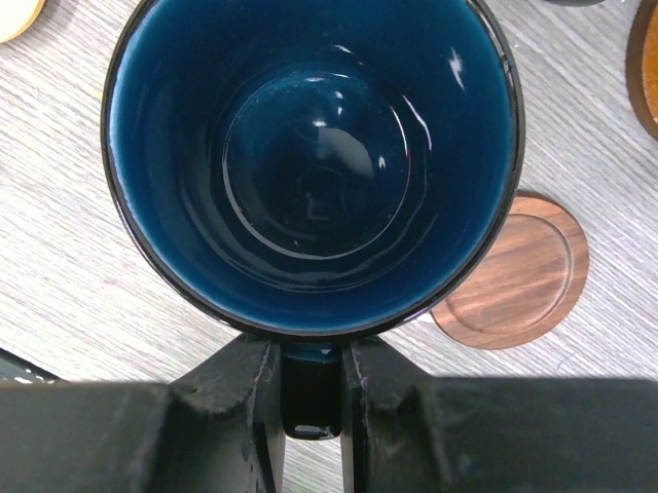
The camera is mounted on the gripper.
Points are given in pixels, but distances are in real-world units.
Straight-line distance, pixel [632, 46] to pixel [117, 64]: 8.8 in.
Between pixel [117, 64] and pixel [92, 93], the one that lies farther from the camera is pixel [92, 93].
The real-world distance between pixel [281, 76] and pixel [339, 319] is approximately 3.1 in.
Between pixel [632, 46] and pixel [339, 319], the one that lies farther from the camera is pixel [632, 46].
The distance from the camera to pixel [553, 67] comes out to 8.3 in.
